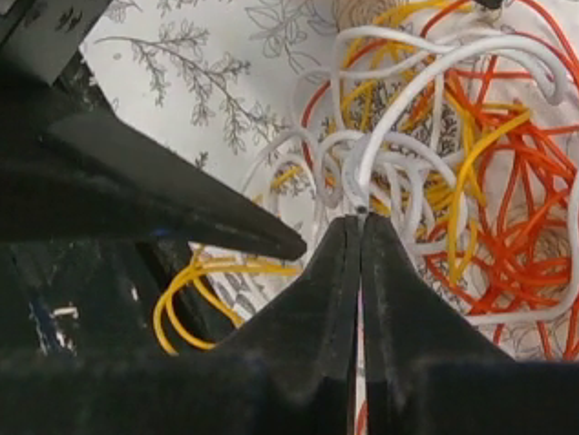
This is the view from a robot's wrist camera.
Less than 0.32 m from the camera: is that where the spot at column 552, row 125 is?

Yes

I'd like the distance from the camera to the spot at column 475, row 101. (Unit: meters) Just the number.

0.228

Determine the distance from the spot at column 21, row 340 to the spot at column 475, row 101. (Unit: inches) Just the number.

9.3

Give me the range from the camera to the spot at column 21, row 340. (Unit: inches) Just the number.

13.7

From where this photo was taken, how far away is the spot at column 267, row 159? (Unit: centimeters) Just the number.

27.7

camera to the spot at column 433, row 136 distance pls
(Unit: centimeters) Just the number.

23.3

